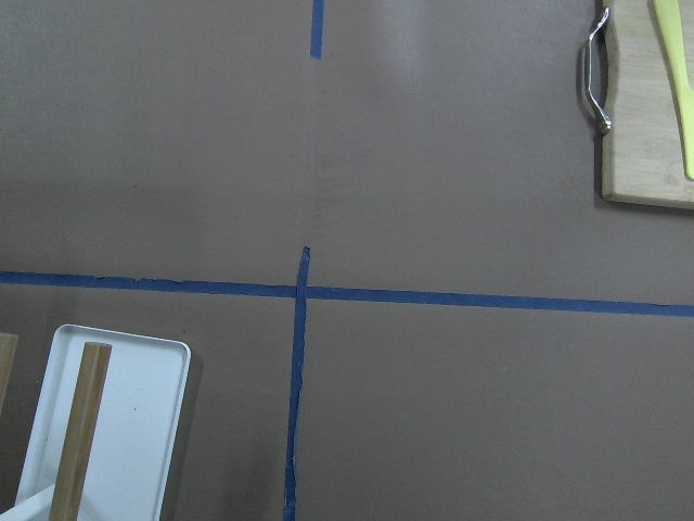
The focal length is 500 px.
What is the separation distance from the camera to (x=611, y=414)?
0.412 m

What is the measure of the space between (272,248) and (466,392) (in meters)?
0.198

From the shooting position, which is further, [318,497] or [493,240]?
[493,240]

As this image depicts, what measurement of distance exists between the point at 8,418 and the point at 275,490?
8.52 inches

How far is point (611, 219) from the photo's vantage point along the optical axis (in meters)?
0.435

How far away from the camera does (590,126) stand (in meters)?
0.446

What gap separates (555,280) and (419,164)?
0.498 feet

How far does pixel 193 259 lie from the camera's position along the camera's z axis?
0.415m

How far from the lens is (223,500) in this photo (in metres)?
0.390

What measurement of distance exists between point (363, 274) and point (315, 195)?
0.078m

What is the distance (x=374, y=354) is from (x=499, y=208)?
0.536 feet

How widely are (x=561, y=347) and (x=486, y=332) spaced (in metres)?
0.064

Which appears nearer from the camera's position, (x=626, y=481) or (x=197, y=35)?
(x=626, y=481)

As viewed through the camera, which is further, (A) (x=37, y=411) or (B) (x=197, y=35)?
(B) (x=197, y=35)

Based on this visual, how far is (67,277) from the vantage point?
409 mm

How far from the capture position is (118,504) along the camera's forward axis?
0.385 metres

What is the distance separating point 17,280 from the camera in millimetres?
407

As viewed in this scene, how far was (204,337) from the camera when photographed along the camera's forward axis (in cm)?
40.7

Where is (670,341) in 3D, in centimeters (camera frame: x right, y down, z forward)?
(27.2, 6.5, 42.3)

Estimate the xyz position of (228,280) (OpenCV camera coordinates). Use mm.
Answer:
(-98, 14, 414)

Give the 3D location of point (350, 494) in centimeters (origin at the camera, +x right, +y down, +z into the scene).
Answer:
(0.3, 18.1, 39.5)
